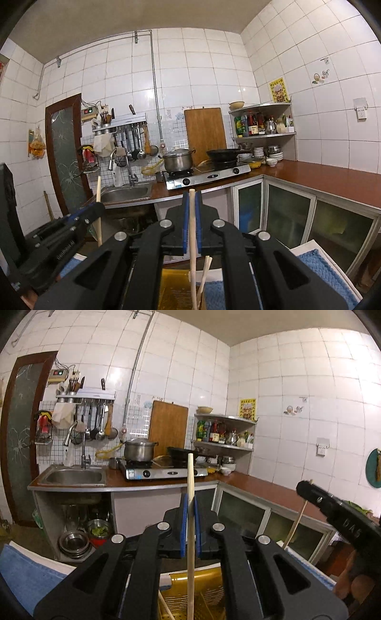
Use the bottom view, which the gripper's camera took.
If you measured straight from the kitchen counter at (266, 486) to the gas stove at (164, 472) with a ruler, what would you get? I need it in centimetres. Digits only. 95.6
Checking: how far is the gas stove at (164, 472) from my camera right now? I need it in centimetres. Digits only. 107.0
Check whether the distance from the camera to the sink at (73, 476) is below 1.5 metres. Yes.
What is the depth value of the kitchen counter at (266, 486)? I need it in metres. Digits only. 1.266
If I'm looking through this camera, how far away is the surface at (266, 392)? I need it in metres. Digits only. 1.446
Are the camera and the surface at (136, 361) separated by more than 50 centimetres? Yes.
